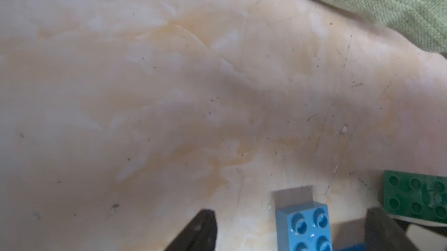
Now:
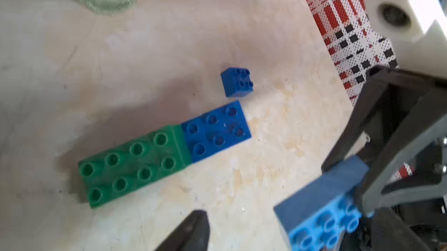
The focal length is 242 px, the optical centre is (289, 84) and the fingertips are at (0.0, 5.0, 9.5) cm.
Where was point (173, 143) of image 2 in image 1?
out of view
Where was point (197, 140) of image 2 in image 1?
out of view
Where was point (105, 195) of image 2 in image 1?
[401, 208]
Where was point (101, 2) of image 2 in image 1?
out of view
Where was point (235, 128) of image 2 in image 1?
out of view
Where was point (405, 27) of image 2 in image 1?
out of view
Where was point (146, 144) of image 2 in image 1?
out of view
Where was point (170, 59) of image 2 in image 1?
[439, 112]
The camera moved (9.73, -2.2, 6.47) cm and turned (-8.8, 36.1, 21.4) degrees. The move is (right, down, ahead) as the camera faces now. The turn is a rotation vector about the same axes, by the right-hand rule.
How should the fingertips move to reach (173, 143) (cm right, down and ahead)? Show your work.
Match in image 1: out of view, so can't triangulate
Estimated depth ≈ 16.9 cm
Right of the camera ≈ -8.1 cm
Down from the camera ≈ 3.9 cm
From the fingertips = (right, down, depth) - fingertips = (-8.1, 3.9, 16.9) - (0.0, 5.0, 9.5) = (-8.1, -1.1, 7.4) cm
Would closing now pinch that exact spot? no
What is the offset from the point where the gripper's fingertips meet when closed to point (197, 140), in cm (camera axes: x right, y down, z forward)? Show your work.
Match in image 1: out of view, so can't triangulate
Estimated depth ≈ 18.6 cm
Right of the camera ≈ -7.1 cm
Down from the camera ≈ 4.1 cm
From the fingertips = (right, down, depth) - fingertips = (-7.1, 4.1, 18.6) - (0.0, 5.0, 9.5) = (-7.1, -0.9, 9.1) cm
Would closing now pinch that exact spot? no
